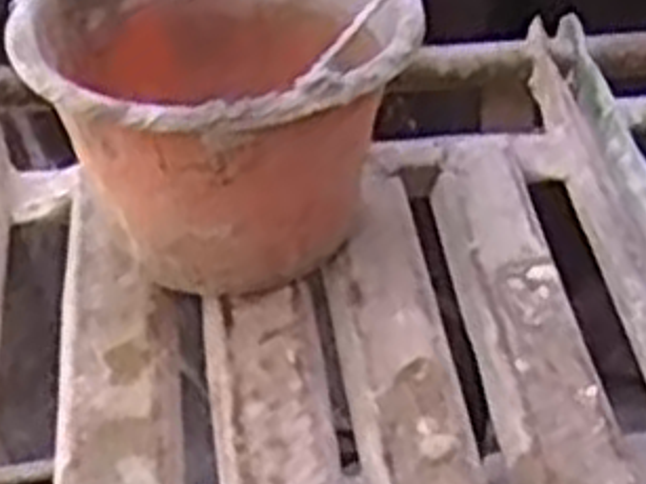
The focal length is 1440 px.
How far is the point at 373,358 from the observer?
103.0 cm

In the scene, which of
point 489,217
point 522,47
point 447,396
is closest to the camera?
point 447,396

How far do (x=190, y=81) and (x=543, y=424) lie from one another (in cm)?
42.1

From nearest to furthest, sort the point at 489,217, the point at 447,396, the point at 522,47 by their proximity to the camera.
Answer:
1. the point at 447,396
2. the point at 489,217
3. the point at 522,47

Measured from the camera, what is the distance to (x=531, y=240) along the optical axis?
113.3 cm

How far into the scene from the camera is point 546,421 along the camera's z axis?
98.1 cm

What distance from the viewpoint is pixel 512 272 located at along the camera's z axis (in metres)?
1.101

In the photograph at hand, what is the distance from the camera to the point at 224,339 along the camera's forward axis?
1.055 meters

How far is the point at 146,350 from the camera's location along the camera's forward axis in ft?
3.368

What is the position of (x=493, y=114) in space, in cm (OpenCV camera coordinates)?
(16.7, -12.5, 139.5)

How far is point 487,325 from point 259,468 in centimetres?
21.7

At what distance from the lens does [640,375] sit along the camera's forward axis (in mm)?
1044

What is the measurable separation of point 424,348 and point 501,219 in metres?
0.164

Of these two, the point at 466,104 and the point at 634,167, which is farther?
the point at 466,104

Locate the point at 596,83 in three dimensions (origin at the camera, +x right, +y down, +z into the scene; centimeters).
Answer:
(25.3, -14.7, 131.2)

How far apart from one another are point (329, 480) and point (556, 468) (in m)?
0.150

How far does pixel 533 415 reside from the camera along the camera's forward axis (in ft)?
3.242

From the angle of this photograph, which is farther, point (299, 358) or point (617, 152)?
point (617, 152)

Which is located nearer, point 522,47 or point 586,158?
point 586,158

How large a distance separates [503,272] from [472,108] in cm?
33.1

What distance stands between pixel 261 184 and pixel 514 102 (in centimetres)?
46.2

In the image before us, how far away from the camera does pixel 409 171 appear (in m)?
1.207

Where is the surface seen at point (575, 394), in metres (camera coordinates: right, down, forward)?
(0.177, 0.107, 1.001)
